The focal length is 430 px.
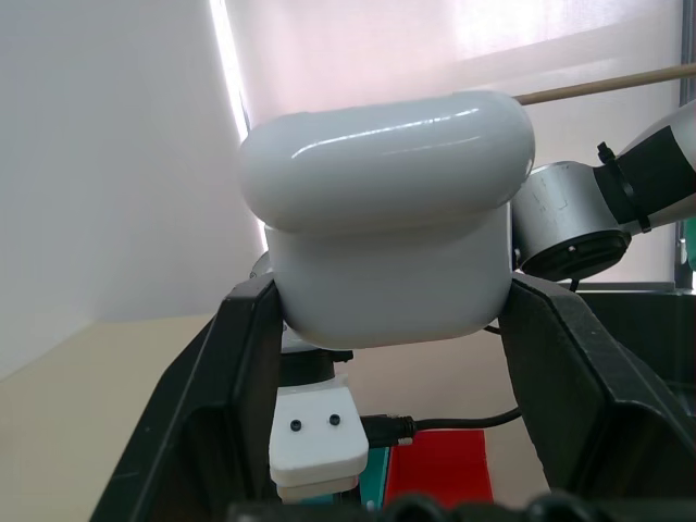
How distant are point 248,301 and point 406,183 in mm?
38

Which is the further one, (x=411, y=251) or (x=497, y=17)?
(x=497, y=17)

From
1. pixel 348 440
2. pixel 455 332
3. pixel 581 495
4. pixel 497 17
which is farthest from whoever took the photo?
pixel 497 17

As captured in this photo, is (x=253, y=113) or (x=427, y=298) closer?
(x=427, y=298)

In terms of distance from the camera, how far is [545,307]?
76mm

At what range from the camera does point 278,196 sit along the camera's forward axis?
0.07 m

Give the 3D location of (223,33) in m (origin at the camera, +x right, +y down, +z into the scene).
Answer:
(-0.303, -0.561, 1.015)

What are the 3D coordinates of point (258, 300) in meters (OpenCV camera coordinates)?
(-0.018, 0.007, 0.084)

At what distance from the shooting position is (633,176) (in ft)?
0.86

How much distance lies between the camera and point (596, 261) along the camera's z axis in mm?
268

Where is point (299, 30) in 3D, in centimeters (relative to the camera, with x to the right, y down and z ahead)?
(-11.7, -55.3, 99.4)

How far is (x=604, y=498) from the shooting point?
65 millimetres

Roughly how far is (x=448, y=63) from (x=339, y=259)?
1.00 meters

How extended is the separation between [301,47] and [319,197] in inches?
41.99

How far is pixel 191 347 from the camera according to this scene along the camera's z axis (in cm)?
6.9

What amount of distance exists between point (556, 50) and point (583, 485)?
104.2 cm

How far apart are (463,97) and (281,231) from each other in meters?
0.04

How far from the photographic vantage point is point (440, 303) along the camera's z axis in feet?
0.29

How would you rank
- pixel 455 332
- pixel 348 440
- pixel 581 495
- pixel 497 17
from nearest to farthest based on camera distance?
pixel 581 495 → pixel 455 332 → pixel 348 440 → pixel 497 17

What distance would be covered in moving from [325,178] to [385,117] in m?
0.01

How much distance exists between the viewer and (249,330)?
0.241 ft

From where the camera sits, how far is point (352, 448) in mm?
195

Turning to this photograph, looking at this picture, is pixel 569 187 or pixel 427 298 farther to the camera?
pixel 569 187
